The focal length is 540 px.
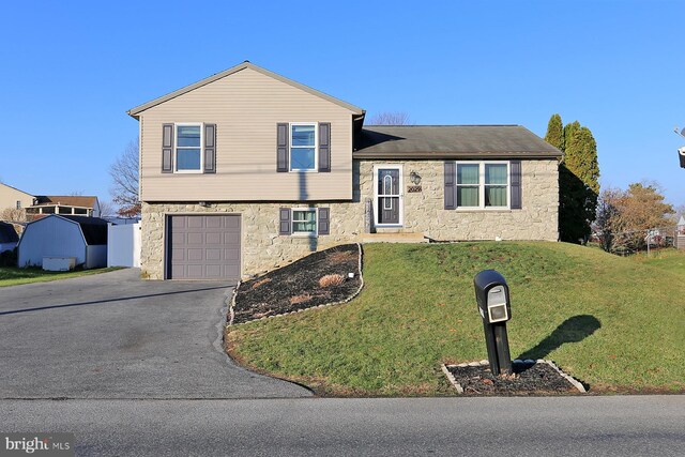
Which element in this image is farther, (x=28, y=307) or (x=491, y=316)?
(x=28, y=307)

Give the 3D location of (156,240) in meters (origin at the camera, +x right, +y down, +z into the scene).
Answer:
(-6.29, 0.40, 18.45)

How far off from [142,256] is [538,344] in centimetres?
1402

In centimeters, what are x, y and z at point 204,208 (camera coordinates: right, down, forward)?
(-467, -69, 1848)

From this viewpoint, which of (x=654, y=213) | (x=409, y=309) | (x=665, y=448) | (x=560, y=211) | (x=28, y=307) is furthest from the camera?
(x=654, y=213)

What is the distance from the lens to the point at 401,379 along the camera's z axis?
707 cm

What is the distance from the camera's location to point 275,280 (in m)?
14.7

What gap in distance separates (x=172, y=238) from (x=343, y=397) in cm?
1352

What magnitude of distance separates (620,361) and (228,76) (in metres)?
14.9

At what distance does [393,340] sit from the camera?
340 inches

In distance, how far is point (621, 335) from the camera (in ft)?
27.9

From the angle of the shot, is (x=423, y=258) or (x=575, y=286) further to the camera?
(x=423, y=258)

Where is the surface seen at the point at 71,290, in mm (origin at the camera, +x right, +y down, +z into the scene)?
(-8074, 1847, 16203)

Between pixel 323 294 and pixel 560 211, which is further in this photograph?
pixel 560 211

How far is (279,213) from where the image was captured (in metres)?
18.5

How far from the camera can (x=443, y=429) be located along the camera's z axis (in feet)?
17.3

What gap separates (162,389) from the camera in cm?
677

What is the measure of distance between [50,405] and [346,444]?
3.52m

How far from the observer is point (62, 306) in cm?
1305

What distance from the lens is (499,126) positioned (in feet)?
73.4

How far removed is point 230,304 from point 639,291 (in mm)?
8940

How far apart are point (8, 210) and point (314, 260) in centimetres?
4581

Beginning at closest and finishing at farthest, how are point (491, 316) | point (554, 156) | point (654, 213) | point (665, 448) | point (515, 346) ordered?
point (665, 448)
point (491, 316)
point (515, 346)
point (554, 156)
point (654, 213)
